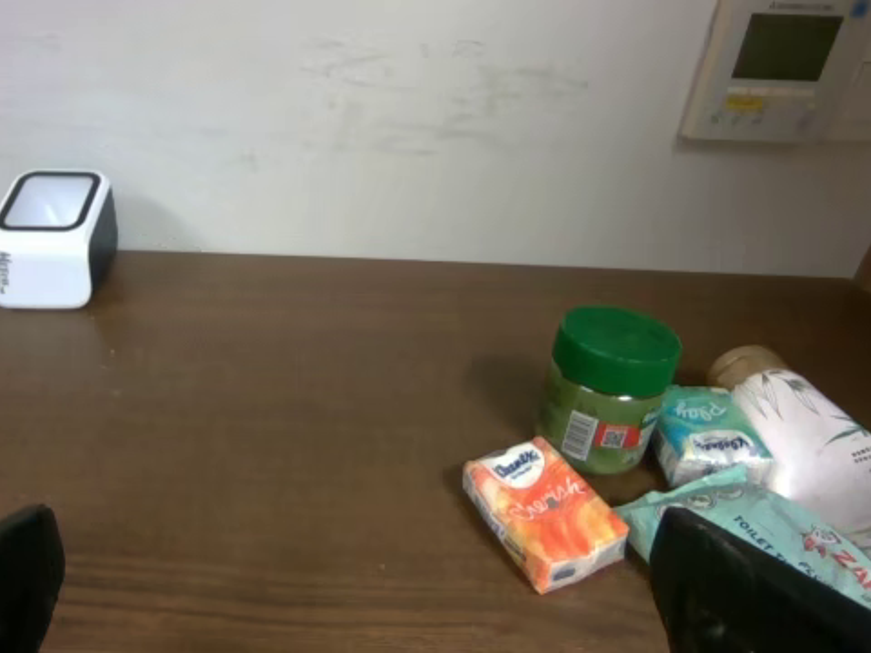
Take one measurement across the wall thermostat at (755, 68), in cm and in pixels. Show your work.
Physical span ≈ 13.8 cm
Opposite edges: (702, 66), (854, 72)
Span in the image = √((854 - 702)² + (72 - 66)²) = 152 px
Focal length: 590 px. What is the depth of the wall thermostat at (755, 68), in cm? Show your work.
Depth = focal length · physical span / span in the image = 590 · 13.8 / 152 = 53.6 cm
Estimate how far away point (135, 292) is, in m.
0.537
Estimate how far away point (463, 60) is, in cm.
53.3
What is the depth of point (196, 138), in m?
0.569
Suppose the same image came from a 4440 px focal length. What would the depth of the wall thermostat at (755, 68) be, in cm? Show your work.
Depth = focal length · physical span / span in the image = 4440 · 13.8 / 152 = 403.1 cm
